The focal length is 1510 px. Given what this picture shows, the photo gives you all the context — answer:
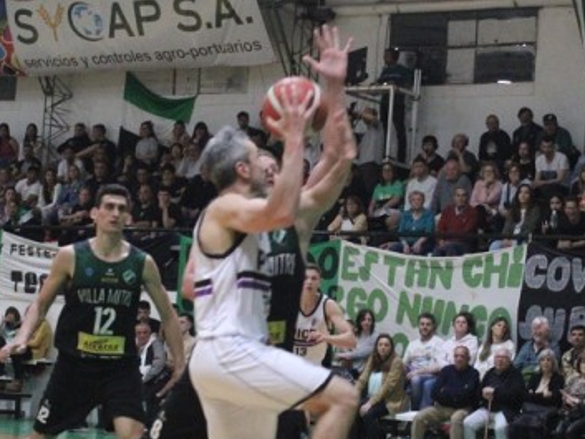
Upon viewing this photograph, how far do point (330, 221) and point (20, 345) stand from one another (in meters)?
14.6

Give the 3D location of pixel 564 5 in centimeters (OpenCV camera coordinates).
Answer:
(457, -359, 2544)

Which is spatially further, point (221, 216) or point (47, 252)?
point (47, 252)

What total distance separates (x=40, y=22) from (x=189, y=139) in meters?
4.70

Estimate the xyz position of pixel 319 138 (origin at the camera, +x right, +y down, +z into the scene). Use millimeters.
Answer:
(441, -1349, 25194)

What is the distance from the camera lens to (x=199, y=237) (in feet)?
21.4

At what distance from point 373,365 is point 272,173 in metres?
13.1

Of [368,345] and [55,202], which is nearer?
[368,345]

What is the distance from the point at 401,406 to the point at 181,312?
406 cm

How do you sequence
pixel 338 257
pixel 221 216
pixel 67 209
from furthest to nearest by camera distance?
pixel 67 209 → pixel 338 257 → pixel 221 216

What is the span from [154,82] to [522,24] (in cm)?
805

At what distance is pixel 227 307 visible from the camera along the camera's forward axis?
253 inches

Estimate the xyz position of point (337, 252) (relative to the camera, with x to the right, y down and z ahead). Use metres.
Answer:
(0.64, 0.47, 21.61)

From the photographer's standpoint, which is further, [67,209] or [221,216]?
[67,209]

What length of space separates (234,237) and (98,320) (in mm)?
2960

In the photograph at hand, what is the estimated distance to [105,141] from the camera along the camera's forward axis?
2856 cm

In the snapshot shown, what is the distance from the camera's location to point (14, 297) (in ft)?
80.9

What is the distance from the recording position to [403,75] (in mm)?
26108

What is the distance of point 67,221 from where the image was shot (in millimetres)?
25936

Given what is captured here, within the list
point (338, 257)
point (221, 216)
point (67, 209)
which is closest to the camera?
point (221, 216)

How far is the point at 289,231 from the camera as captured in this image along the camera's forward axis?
6.81m

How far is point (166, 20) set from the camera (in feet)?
92.8

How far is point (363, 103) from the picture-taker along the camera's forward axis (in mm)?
26128
